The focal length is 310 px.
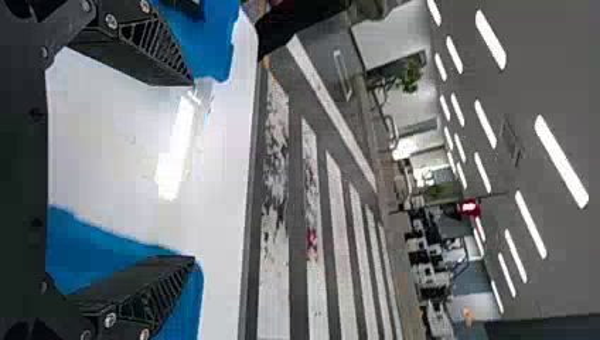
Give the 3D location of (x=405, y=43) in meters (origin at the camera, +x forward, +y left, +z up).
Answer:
(7.865, -2.603, 3.230)

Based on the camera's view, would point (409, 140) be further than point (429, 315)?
Yes

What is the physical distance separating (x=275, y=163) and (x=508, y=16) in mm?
3868

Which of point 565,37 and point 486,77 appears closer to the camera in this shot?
point 565,37

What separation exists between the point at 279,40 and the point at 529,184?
4388 millimetres

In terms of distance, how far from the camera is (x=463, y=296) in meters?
7.218

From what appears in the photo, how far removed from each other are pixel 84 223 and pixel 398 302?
253.59 inches

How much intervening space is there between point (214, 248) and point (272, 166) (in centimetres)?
203.1

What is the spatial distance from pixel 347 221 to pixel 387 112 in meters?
5.439

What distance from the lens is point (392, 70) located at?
8.285 meters

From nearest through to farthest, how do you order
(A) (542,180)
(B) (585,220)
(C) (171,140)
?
(C) (171,140), (B) (585,220), (A) (542,180)

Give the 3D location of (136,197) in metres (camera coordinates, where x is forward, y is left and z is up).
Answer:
(0.398, 0.218, -0.038)

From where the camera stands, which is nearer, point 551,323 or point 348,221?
point 551,323

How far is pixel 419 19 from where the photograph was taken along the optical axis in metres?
7.464

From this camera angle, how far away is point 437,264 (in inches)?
302.33

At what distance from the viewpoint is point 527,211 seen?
476.1 cm

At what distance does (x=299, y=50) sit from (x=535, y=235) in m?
4.460

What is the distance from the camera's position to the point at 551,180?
3.980m

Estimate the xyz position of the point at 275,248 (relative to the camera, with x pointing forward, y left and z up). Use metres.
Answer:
(2.230, 0.210, -0.580)

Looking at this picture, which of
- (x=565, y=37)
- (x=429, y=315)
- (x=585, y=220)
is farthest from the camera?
(x=429, y=315)

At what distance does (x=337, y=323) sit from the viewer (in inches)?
115.49

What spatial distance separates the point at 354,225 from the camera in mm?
4508

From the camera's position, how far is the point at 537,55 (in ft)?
12.054
